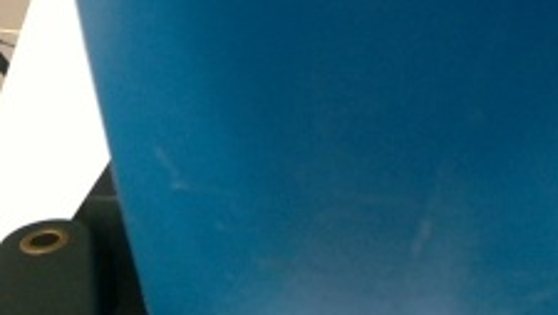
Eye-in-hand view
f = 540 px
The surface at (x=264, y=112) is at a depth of 4 centimetres.
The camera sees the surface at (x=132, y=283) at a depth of 8 centimetres.
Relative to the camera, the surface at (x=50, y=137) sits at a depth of 34 centimetres.
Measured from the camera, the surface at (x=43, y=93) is 36 centimetres away.
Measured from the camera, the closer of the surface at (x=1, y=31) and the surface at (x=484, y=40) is the surface at (x=484, y=40).
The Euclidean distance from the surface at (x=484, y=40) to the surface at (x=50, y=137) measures 34 centimetres.
